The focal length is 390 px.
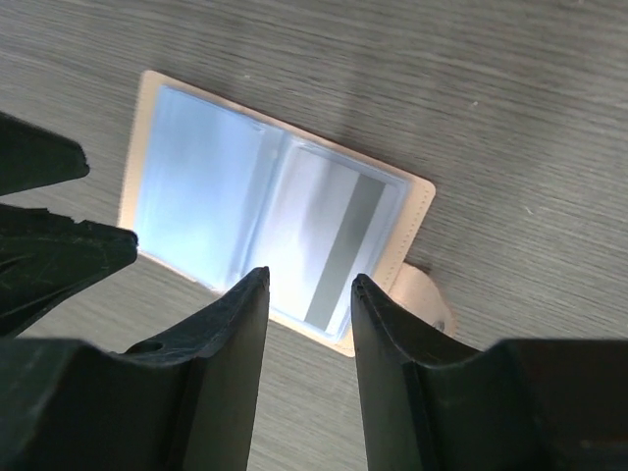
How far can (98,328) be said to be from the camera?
26.6 centimetres

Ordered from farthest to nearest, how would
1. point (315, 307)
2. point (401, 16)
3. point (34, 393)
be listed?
point (315, 307) → point (401, 16) → point (34, 393)

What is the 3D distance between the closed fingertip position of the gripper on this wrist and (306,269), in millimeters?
51

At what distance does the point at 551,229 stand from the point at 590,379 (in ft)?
0.51

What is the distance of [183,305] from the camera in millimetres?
238

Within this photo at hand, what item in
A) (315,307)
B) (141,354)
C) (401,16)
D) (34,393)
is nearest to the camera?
(34,393)

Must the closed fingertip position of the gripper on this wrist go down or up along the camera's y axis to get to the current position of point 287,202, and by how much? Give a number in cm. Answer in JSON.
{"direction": "up", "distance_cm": 3.4}

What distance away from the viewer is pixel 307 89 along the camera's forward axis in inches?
7.11

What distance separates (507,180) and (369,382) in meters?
0.12

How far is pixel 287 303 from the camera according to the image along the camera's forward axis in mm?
209

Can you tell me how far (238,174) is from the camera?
7.83 inches

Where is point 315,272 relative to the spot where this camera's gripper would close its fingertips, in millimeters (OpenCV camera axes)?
(3, 1, 50)

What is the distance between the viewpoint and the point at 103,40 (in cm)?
20.4

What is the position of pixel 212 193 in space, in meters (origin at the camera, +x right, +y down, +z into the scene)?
(-0.055, -0.022, 0.205)

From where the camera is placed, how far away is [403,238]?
0.604ft

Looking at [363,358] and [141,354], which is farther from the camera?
[363,358]

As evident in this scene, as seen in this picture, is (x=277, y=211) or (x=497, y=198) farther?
(x=277, y=211)

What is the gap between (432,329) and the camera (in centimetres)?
9.2

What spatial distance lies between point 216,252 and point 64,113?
0.12m

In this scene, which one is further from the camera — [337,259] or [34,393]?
[337,259]

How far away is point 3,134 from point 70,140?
0.02m

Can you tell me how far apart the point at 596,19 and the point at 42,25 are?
0.27m

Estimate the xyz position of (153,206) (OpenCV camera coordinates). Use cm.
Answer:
(-9.3, -1.6, 22.0)

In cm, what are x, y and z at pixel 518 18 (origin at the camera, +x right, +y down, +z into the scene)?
(8.0, -8.5, 15.0)

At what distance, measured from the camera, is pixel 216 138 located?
0.20 metres

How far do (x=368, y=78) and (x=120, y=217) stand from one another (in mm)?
165

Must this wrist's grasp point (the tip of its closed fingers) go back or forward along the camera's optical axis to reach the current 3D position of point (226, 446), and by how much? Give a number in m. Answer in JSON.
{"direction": "back", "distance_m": 0.069}
